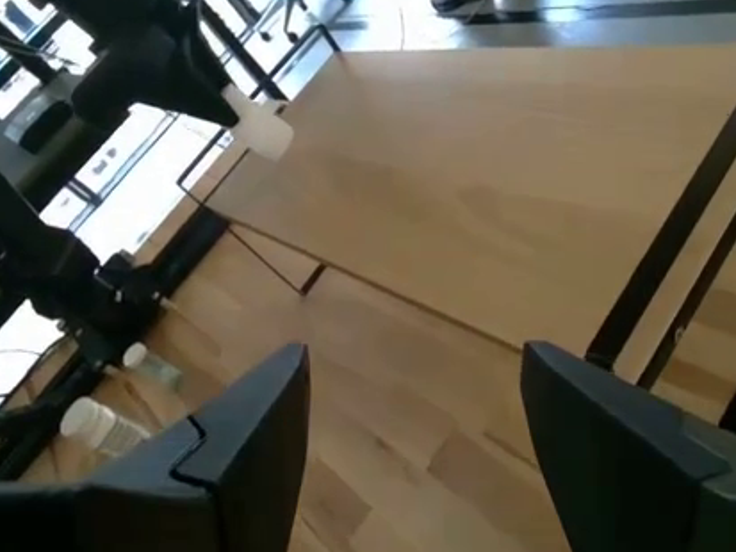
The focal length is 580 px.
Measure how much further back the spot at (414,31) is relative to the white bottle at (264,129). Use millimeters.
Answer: 2286
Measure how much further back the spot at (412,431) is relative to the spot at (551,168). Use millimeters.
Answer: 133
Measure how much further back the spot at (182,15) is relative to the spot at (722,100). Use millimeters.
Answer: 112
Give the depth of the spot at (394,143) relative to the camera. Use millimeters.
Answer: 408
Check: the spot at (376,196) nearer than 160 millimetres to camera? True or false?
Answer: False
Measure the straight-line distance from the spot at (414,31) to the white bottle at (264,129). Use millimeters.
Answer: 2536
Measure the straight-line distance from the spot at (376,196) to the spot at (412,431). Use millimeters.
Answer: 184
